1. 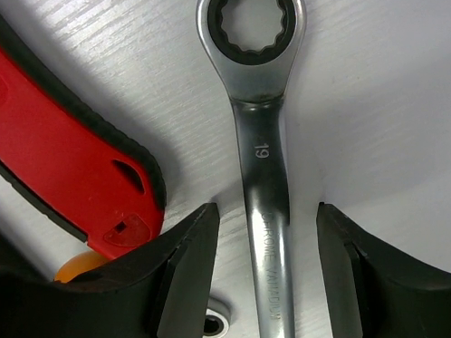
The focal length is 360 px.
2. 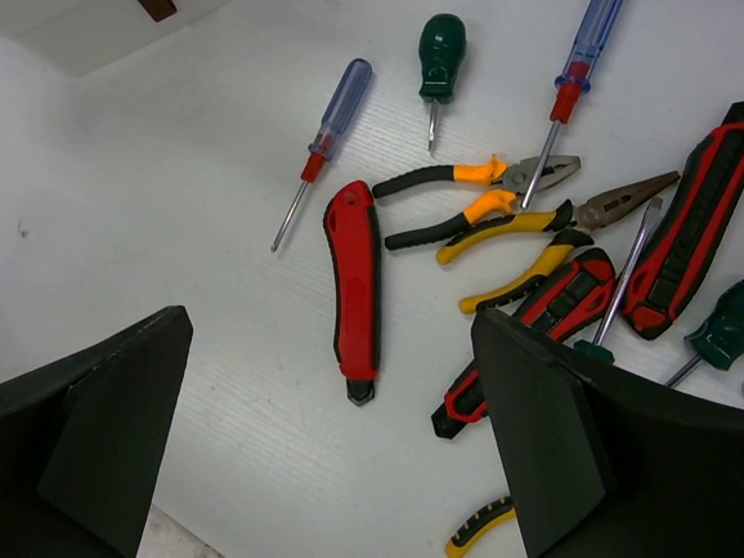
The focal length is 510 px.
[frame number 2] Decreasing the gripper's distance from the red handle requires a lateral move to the right.
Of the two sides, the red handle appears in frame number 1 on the left.
